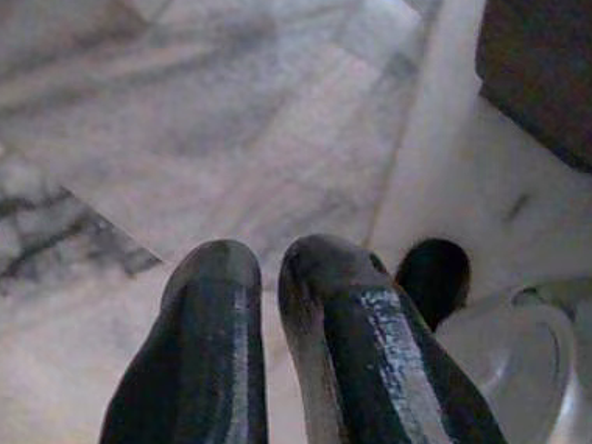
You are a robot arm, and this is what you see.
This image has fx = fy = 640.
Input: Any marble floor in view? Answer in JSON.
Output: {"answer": true}
